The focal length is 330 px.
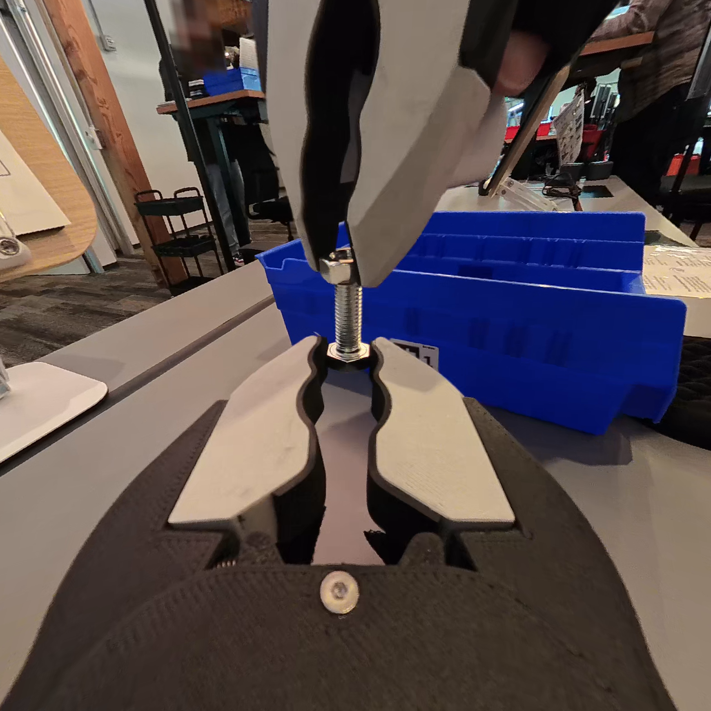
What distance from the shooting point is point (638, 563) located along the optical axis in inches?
6.10

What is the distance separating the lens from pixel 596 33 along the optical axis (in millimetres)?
1444

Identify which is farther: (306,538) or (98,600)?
(306,538)

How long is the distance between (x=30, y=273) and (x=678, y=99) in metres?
2.26

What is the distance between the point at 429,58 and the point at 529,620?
10.3 cm

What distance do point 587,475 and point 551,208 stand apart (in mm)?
885

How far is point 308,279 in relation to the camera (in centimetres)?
26.7

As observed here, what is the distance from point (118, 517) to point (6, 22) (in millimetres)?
5210

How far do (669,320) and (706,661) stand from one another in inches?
5.45

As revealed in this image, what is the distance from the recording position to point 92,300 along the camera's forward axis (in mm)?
2743

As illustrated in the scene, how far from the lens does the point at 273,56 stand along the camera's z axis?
0.10m

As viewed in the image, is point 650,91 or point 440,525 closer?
point 440,525

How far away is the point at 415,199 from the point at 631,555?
0.635 feet

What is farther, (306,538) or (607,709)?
(306,538)

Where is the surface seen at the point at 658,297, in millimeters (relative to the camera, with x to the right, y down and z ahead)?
(142, -27, 158)

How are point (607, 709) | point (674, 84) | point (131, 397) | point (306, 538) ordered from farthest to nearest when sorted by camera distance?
point (674, 84) > point (131, 397) > point (306, 538) > point (607, 709)

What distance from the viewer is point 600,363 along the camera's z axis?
189 mm

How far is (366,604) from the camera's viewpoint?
48 mm

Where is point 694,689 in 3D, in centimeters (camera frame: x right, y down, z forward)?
(12.2, 12.1, 11.9)

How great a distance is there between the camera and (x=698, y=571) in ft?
0.49

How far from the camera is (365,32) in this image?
97mm

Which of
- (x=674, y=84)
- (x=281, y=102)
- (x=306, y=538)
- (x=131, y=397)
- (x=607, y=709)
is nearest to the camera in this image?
(x=607, y=709)

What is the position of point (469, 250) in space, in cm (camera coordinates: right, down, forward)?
(13.1, -12.1, 38.6)
